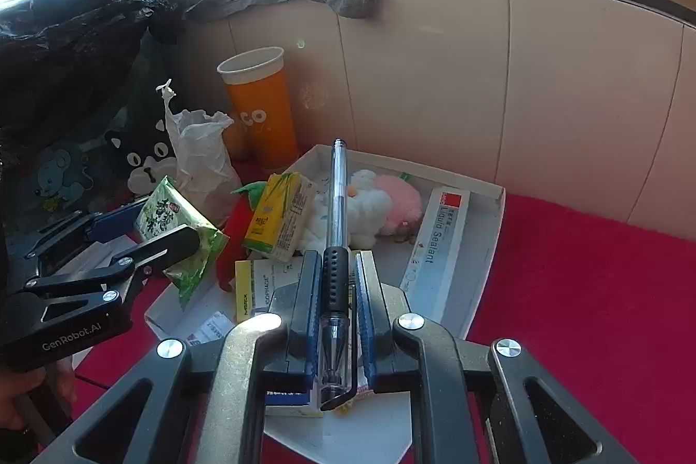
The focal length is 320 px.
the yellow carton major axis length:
74 mm
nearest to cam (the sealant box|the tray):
the tray
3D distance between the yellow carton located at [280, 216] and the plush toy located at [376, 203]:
83 mm
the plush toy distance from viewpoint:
277 mm
